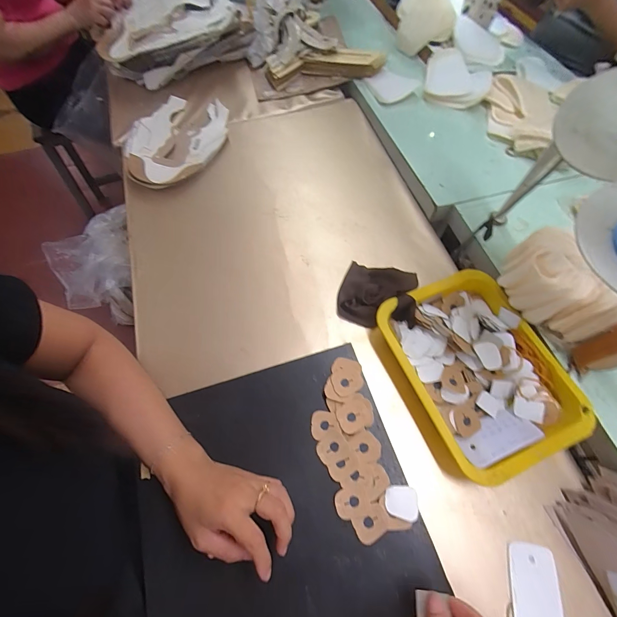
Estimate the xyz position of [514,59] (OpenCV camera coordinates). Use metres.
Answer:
(0.490, -0.593, 0.749)

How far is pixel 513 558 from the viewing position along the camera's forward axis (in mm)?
362

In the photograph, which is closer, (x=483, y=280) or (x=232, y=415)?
(x=232, y=415)

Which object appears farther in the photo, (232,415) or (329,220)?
(329,220)

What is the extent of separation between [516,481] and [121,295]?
1.04 metres

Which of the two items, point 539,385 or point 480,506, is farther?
point 539,385

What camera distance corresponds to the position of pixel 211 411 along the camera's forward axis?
410mm

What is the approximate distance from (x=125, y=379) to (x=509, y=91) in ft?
2.85

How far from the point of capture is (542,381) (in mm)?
427

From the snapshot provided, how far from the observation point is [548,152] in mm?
408

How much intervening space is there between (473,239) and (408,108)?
371 mm

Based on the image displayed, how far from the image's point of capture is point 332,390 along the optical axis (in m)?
0.41

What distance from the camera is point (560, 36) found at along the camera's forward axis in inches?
31.68

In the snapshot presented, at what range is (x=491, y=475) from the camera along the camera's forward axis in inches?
14.45

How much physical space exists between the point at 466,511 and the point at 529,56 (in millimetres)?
1017

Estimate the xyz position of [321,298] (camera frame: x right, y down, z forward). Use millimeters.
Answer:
(21, -15, 501)

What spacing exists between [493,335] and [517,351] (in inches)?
1.42

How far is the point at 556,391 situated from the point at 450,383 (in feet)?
0.47

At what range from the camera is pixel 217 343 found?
47.3 cm

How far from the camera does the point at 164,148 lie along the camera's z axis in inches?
25.16

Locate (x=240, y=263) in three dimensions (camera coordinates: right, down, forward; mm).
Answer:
(-117, -76, 537)

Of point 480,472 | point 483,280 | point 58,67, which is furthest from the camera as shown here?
point 58,67

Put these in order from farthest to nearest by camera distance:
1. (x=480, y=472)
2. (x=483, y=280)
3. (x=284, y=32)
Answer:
(x=284, y=32) → (x=483, y=280) → (x=480, y=472)
